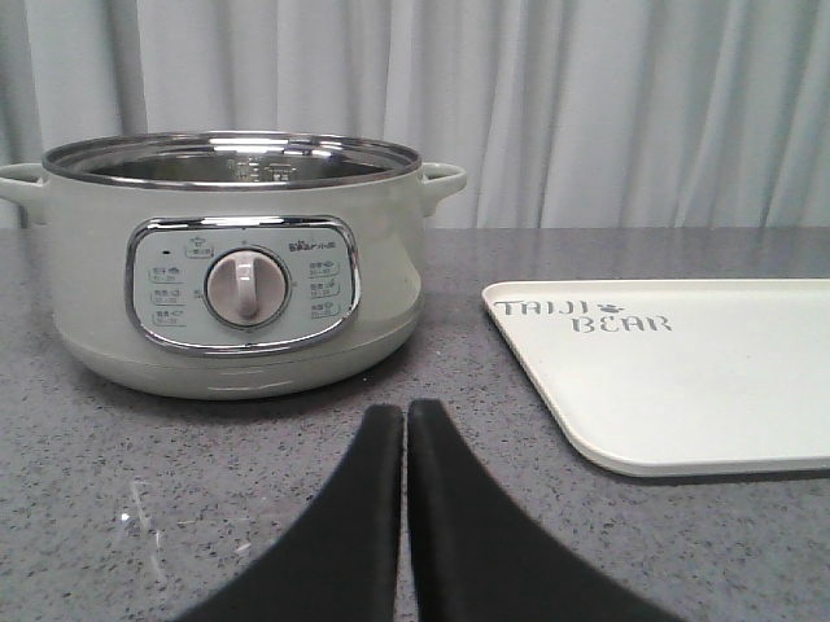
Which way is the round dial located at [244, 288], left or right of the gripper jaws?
Left.
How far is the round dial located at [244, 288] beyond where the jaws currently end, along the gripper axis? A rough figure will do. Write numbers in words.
Nineteen centimetres.
